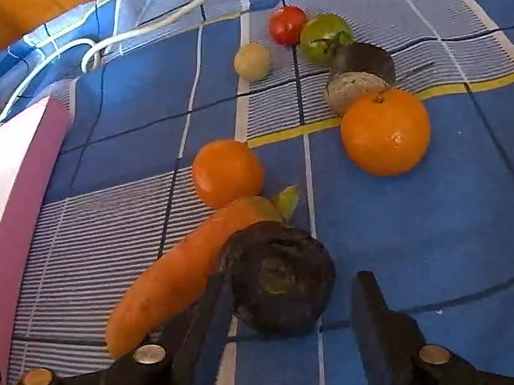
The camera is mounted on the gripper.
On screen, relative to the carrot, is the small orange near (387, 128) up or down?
Up

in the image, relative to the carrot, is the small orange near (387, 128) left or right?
Right

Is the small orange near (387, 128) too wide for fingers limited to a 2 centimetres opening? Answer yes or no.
Yes

